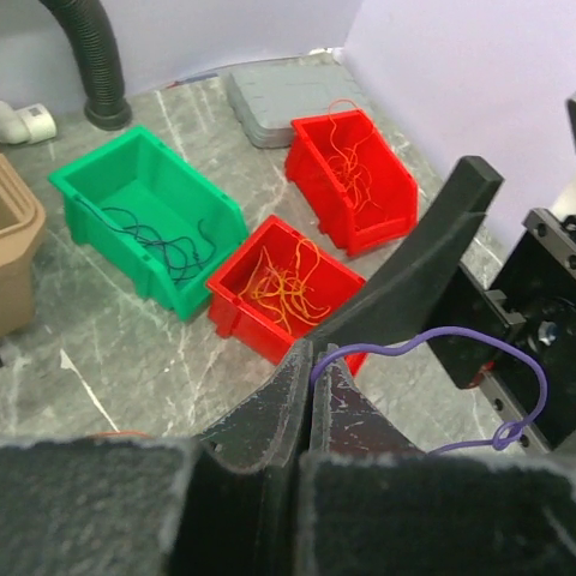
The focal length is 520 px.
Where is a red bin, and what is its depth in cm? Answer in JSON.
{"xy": [287, 286], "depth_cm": 59.6}
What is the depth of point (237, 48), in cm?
75.5
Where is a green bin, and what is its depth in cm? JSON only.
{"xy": [148, 228], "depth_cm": 58.6}
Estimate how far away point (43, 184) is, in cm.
56.8
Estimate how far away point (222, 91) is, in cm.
74.1
